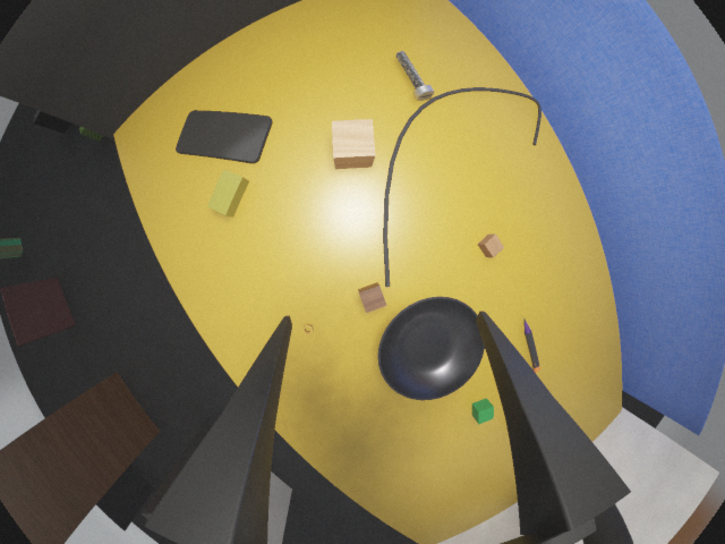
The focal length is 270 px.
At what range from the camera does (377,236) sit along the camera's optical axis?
13.78 inches

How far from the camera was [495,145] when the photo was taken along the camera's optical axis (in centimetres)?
34.4

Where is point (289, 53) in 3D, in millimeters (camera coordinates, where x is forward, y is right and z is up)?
(311, -116, 346)

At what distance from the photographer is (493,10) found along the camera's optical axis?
11.86 inches

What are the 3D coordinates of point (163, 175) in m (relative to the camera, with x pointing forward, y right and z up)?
(0.321, -0.316, 0.154)

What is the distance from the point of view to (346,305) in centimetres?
35.7

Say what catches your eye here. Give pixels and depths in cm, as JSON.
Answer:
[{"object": "phone", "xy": [224, 135], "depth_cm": 31.4}, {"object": "bowl", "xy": [431, 348], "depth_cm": 36.7}, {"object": "bolt", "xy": [417, 83], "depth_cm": 30.9}, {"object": "block", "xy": [491, 245], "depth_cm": 33.5}, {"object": "cube", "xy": [372, 297], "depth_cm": 33.0}]

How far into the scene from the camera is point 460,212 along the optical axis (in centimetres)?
35.2

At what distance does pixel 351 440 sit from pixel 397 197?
387 mm

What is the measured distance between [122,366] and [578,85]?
94.55 inches

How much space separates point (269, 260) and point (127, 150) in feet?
1.18

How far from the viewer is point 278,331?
0.10 m

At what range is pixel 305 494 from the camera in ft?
4.44

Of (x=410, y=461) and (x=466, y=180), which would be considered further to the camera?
(x=410, y=461)

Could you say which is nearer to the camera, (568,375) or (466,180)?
(466,180)

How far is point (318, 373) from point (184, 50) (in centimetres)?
58.1

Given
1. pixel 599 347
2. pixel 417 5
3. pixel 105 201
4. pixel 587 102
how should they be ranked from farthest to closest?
pixel 105 201, pixel 599 347, pixel 417 5, pixel 587 102

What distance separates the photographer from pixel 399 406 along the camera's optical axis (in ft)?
1.24
